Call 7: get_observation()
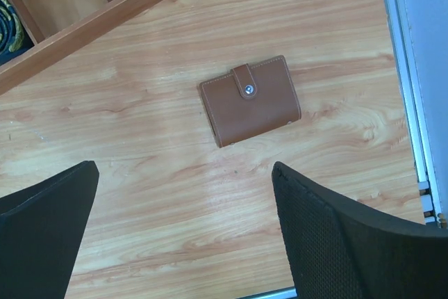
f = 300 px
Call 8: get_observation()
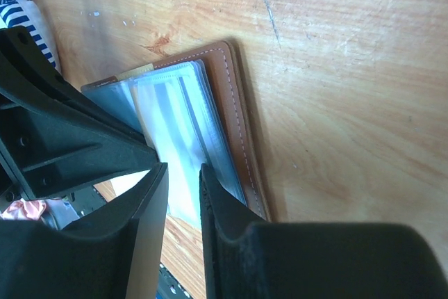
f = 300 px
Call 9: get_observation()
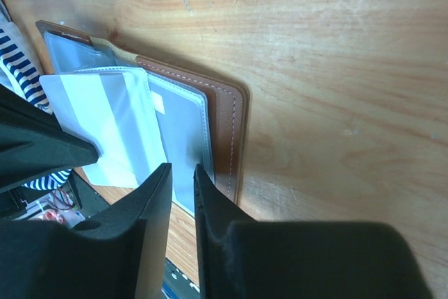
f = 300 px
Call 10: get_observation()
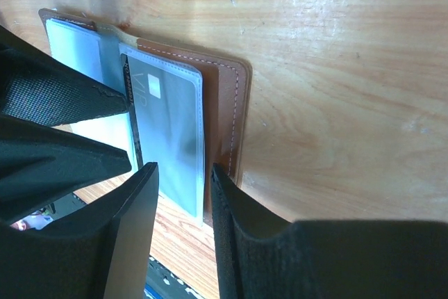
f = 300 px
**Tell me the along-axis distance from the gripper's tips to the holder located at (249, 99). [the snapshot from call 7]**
Along the tool axis, the holder located at (249, 99) sits beyond the tool tip by 168 millimetres.

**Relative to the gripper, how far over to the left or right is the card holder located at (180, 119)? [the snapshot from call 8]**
To line the gripper up with the card holder located at (180, 119), it needs to move 1 millimetre to the left.

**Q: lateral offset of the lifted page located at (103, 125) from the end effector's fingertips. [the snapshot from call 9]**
Laterally, the lifted page located at (103, 125) lies away from the gripper tips by 44 millimetres to the left.

